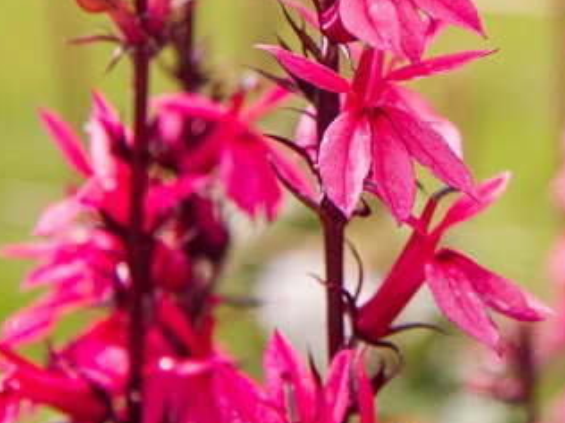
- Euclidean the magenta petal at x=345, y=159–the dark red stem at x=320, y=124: 3 cm
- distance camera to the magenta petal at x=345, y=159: 52 cm
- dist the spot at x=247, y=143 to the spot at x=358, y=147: 11 cm
